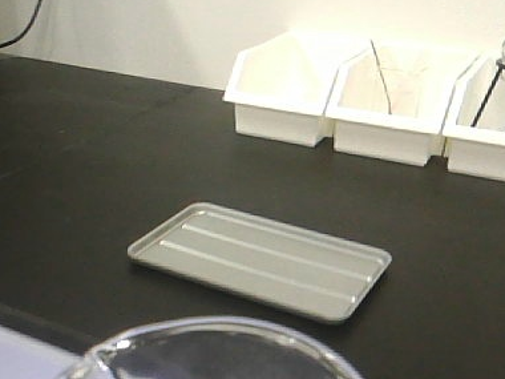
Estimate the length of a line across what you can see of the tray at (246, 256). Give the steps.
Actual size ≈ 23.7 cm
Endpoints: (152, 230), (369, 290)
Size in pixels = √((369 - 152)² + (290 - 230)²) = 225 px
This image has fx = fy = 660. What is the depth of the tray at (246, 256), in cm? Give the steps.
Depth = focal length × actual size / size in pixels = 660 × 23.7 / 225 = 69.5 cm
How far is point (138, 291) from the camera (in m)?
0.62
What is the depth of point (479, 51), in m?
1.01
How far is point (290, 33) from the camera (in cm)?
111.8
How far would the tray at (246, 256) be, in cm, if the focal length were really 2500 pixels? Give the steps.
Depth = focal length × actual size / size in pixels = 2500 × 23.7 / 225 = 263.3 cm
